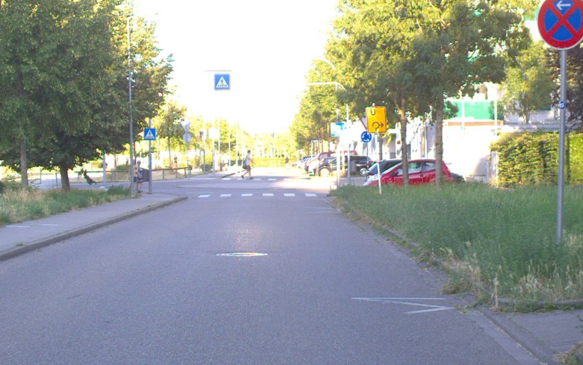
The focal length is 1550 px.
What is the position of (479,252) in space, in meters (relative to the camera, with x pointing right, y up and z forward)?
(2.13, -0.79, 17.52)

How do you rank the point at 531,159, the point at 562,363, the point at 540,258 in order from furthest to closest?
the point at 531,159 > the point at 540,258 > the point at 562,363

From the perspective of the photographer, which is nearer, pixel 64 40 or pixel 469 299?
pixel 469 299

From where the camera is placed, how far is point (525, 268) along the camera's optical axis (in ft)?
50.2

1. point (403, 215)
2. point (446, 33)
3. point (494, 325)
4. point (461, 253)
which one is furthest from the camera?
point (446, 33)

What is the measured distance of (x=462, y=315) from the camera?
1467 cm

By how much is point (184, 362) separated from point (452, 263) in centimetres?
896

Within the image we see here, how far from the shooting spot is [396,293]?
16.7 meters

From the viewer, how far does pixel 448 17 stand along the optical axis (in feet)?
135

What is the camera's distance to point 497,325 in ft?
45.2

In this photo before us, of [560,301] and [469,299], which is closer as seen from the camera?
[560,301]

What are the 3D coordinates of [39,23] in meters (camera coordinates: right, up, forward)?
(-6.89, 4.32, 42.30)

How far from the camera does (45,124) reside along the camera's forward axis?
4384 centimetres

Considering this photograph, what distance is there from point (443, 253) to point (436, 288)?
3657 mm

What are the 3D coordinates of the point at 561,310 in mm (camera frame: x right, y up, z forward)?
(2423, -1143, 13947)

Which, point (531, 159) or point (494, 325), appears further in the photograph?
point (531, 159)

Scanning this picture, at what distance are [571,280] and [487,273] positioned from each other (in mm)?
1209

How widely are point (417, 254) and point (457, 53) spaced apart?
20.4 m

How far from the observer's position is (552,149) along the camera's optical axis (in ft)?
189

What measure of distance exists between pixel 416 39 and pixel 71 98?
9927mm

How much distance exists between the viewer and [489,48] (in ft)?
134

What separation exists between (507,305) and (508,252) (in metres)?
1.20

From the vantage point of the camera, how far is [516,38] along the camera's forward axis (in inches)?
1657
